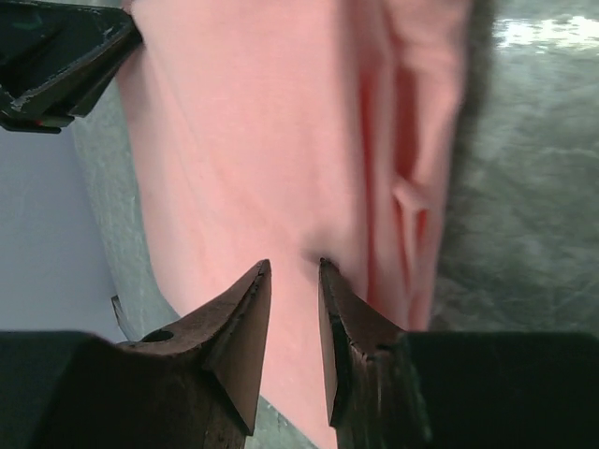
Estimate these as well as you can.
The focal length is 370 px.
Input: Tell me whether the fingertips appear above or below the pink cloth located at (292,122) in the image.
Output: Below.
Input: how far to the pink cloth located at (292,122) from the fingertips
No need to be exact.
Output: 57mm.
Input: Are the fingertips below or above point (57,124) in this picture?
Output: Below.
